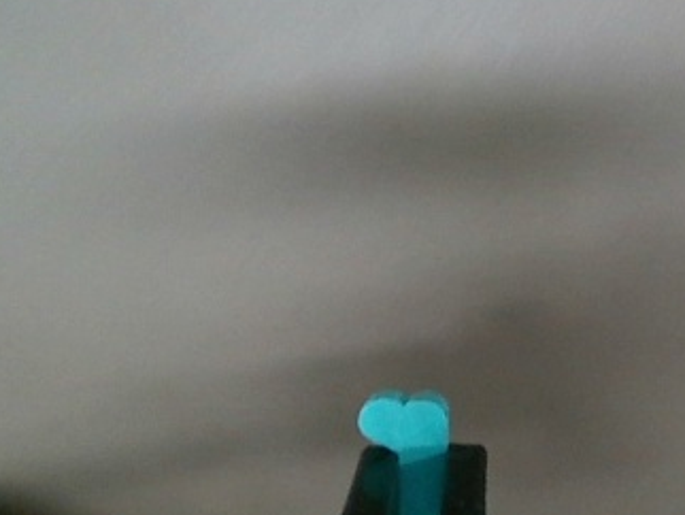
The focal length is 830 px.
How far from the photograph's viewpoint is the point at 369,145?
0.746ft

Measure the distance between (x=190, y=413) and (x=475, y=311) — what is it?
3.52 inches

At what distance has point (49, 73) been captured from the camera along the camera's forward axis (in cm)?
23.3

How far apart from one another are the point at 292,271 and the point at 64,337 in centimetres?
6.9

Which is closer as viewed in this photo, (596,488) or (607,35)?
(607,35)

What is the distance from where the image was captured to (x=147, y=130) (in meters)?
0.234

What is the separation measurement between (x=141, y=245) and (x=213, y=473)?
0.072 meters

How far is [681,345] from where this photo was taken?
233mm

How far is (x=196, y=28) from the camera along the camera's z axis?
0.224 meters

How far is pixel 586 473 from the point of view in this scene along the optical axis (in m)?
0.248

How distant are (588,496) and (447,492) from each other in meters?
0.125

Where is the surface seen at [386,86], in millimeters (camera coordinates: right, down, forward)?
(12, -47, 222)

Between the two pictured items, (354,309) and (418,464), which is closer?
(418,464)

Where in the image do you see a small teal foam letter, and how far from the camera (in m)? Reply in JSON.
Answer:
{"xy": [407, 422], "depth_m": 0.157}

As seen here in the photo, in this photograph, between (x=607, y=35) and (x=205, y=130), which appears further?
(x=205, y=130)

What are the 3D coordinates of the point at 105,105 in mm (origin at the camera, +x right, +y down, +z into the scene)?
(-64, -42, 234)

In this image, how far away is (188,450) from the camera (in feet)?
0.854

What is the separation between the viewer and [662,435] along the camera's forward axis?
0.791ft
